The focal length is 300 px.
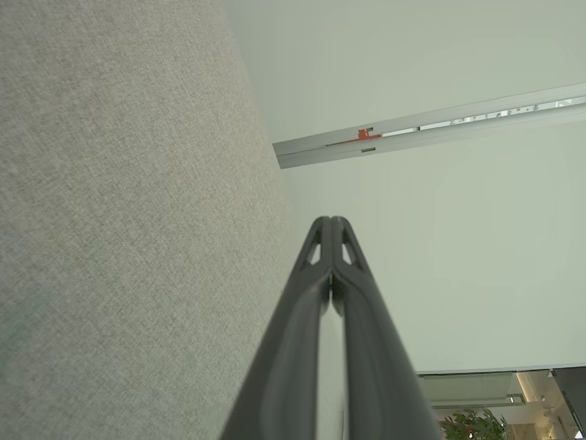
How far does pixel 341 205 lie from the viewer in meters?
0.802

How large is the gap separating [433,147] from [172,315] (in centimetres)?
66.4

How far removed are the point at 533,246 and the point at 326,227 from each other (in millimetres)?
915

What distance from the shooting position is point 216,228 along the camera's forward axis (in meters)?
0.258

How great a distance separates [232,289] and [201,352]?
0.059 metres

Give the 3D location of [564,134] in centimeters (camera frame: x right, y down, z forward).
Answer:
(60.9, -19.2, 59.1)

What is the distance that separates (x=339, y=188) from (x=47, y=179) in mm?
679

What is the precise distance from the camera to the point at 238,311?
0.276 metres

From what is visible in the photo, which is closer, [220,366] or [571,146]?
[220,366]

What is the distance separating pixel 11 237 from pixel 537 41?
803 mm

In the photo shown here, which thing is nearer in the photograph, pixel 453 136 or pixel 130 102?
pixel 130 102

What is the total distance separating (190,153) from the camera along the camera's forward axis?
239 millimetres

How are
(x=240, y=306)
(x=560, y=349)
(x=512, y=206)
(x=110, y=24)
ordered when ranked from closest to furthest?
(x=110, y=24) → (x=240, y=306) → (x=512, y=206) → (x=560, y=349)

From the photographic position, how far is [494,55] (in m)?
0.542

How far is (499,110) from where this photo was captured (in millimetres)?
594

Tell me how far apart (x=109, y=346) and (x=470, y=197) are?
785 mm

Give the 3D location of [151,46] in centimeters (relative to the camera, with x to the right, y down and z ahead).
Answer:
(-10.1, -12.4, 21.4)

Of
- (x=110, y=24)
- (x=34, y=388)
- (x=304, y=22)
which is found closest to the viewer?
(x=34, y=388)

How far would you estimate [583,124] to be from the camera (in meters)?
0.573

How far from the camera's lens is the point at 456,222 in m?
0.755

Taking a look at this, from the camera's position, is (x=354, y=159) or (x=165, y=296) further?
(x=354, y=159)

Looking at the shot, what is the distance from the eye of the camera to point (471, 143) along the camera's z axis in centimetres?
64.5

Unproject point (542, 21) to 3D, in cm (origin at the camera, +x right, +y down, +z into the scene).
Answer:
(48.2, -38.5, 49.9)
